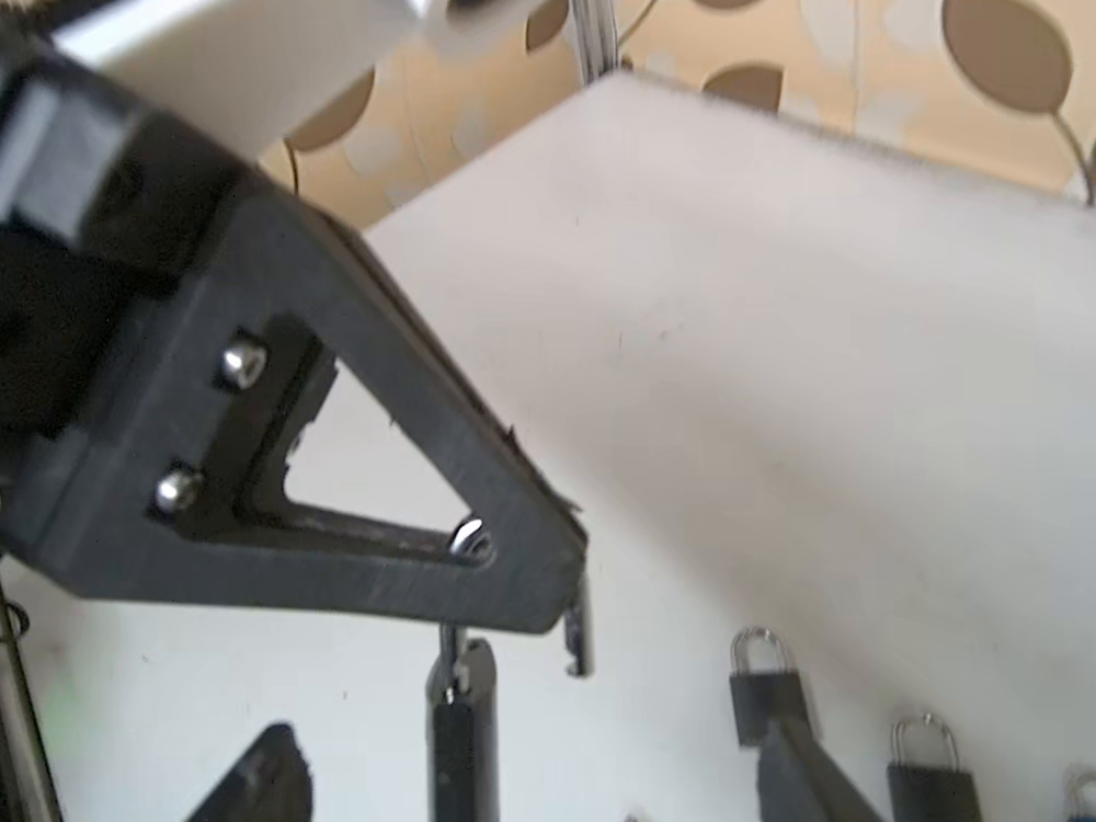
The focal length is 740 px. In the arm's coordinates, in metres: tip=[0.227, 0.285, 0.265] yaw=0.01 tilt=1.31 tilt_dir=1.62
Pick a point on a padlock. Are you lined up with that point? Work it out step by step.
Padlock: pixel (466, 787)
Spot straight below the gripper: below the image
Gap right in the image ≈ -0.017 m
Gap up in the image ≈ 0.010 m
Image right, in the arm's axes = (cos(yaw), sin(yaw)) = (cos(0.01), sin(0.01)) = (1.000, 0.010)
Image up, in the arm's axes = (-sin(yaw), cos(yaw)) = (-0.010, 1.000)
Move = gap right * image right + gap up * image up = -0.017 * (1.000, 0.010) + 0.010 * (-0.010, 1.000) = (-0.017, 0.010) m
New position = tip + move = (0.227, 0.285) + (-0.017, 0.010) = (0.210, 0.295) m
Length of the move = sqrt((-0.017)^2 + 0.010^2) = 0.01972 m
Lined up (within 0.02 m)? 0.01972 < 0.02, so yes
